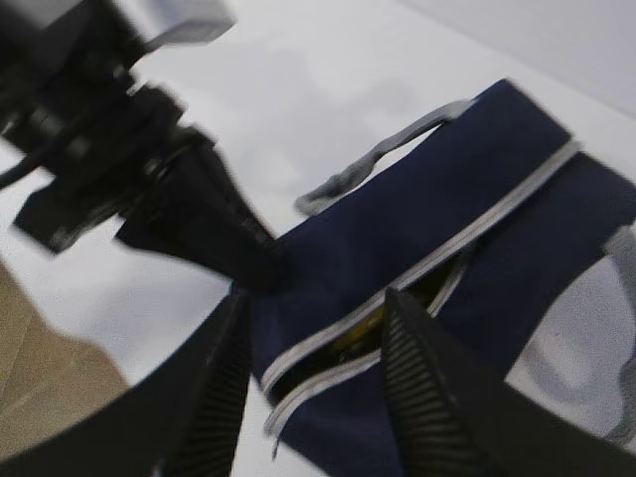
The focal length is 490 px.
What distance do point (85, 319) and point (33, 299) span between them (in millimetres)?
62

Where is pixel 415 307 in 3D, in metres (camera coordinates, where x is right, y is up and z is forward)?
(0.021, -0.019, 0.106)

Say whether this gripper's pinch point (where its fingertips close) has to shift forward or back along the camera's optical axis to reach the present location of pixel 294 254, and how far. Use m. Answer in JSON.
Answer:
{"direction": "forward", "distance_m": 0.136}

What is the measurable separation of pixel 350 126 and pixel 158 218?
1.243 feet

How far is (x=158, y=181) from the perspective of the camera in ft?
0.73

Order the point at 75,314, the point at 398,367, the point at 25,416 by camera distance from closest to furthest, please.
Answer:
the point at 398,367
the point at 75,314
the point at 25,416

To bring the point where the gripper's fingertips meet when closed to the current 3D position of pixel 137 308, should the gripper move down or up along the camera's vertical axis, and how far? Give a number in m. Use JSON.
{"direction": "down", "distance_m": 0.057}

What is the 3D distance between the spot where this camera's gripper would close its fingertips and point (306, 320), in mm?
119

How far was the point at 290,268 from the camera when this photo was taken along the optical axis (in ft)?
0.83

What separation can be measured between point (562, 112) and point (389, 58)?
222mm

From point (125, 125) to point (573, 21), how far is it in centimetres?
47.9

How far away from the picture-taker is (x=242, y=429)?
394mm

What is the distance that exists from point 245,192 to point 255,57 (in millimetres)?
231

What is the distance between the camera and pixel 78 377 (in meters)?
1.18

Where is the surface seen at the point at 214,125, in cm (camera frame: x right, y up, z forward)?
(-12.9, 11.6, 59.6)

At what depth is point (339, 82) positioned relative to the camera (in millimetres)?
622

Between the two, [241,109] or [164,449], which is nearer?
[164,449]

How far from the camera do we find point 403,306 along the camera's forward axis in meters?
0.11

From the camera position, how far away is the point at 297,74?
0.64m

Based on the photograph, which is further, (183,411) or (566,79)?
(566,79)

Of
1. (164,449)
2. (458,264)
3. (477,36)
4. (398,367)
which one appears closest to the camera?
(164,449)

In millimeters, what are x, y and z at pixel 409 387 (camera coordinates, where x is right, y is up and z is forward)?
(17, -32, 94)

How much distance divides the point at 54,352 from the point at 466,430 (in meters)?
1.37

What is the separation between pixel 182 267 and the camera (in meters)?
0.48

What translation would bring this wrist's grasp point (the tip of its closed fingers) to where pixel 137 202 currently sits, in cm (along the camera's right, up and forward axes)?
(-8.4, 3.4, 10.6)

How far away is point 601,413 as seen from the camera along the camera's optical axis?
1.261ft
